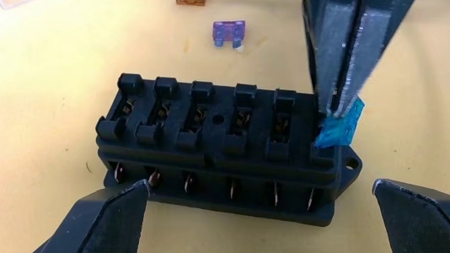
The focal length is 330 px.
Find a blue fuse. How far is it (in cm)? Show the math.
Pixel: (340, 124)
Opposite edges: (327, 117), (355, 130)
Span in the image = sqrt((355 - 327)^2 + (130 - 117)^2) = 31 px
True span ≈ 1.0 cm
Distance from the camera = focal length * true span / span in the image = 330 * 1.0 / 31 = 10.6 cm
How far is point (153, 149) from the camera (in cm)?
12.6
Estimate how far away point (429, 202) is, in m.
0.077
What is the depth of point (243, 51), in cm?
19.3
